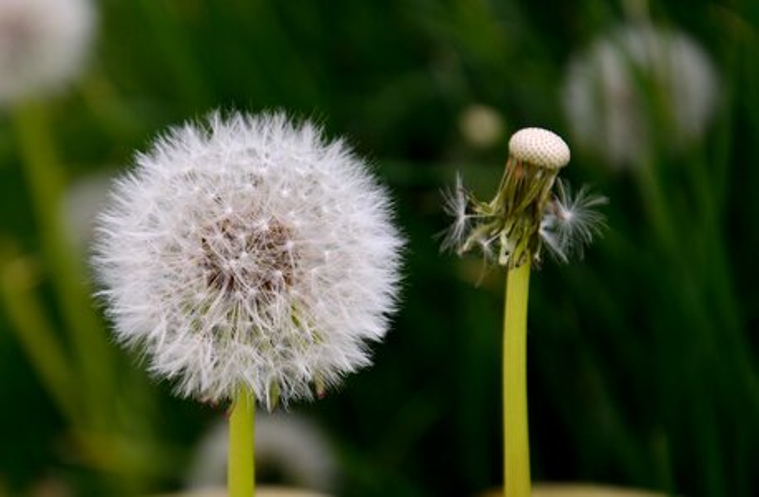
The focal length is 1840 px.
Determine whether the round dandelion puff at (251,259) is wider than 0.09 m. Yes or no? no
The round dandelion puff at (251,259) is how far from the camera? about 0.270 m
